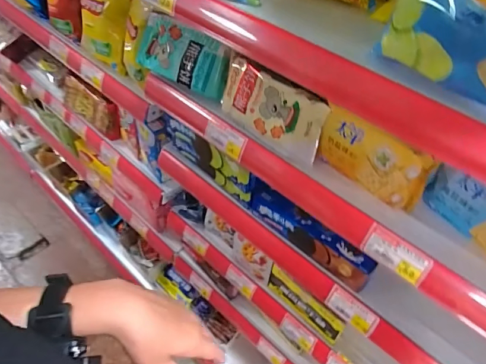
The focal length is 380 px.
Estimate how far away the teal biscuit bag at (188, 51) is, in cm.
58.0
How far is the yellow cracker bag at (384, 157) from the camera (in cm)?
44.6
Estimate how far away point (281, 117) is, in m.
0.487
